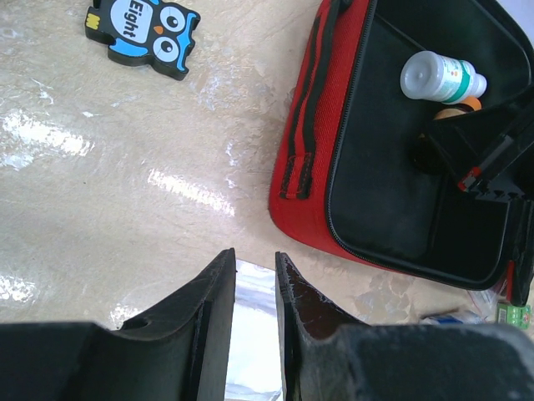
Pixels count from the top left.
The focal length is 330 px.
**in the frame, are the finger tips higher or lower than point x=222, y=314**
Higher

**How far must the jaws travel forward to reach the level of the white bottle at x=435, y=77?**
215mm

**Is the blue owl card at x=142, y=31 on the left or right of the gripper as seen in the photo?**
Left

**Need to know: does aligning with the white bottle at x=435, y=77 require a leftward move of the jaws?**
No

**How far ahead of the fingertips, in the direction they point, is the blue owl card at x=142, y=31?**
156mm

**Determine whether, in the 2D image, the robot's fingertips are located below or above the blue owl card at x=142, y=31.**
Below

